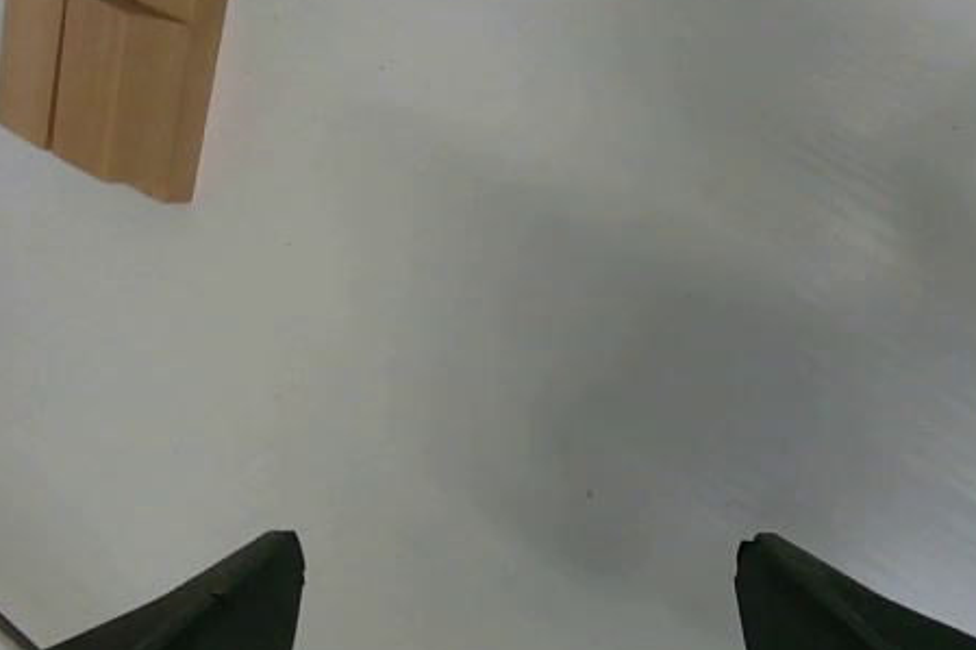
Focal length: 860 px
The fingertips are 0.102 m off the table.
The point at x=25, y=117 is 0.037 m above the table.
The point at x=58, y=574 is 0.000 m above the table.
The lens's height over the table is 0.225 m.
